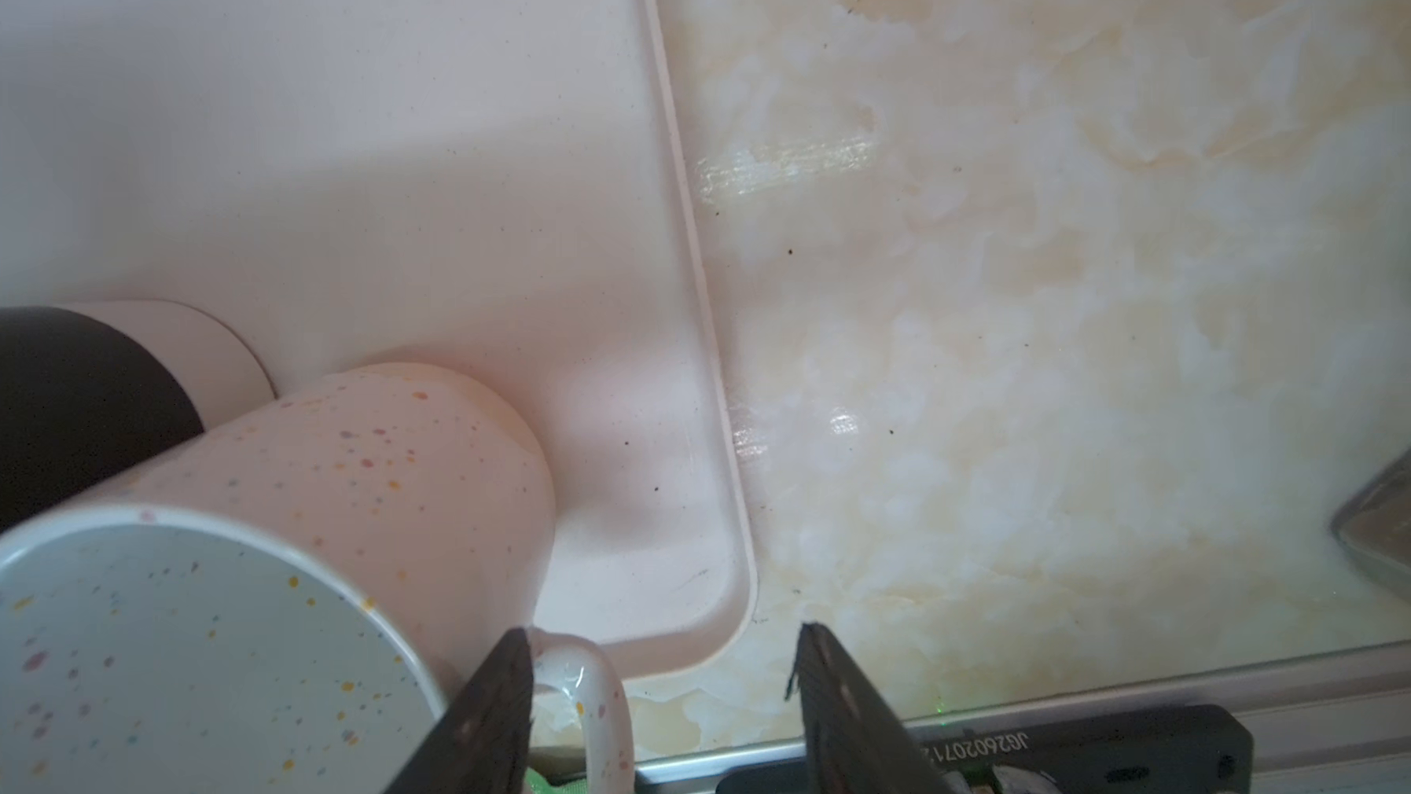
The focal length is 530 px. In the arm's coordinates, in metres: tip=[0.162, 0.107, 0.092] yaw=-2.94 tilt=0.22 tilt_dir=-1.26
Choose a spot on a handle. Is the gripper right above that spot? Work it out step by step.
Handle: pixel (580, 659)
Where the gripper would land: (668, 460)
Error right in the picture ≈ -0.017 m
Error up in the picture ≈ -0.008 m
Picture right, in the arm's axes = (cos(yaw), sin(yaw)) = (cos(-2.94), sin(-2.94)) = (-0.980, -0.200)
Picture up, in the arm's axes = (-sin(yaw), cos(yaw)) = (0.200, -0.980)
Move = error right * picture right + error up * picture up = -0.017 * (-0.980, -0.200) + (-0.008) * (0.200, -0.980) = (0.015, 0.011) m
New position = tip + move = (0.162, 0.107) + (0.015, 0.011) = (0.177, 0.118) m
Distance to move = sqrt(0.015^2 + 0.011^2) = 0.019 m
Lined up (within 0.02 m)? 0.019 < 0.02, so yes
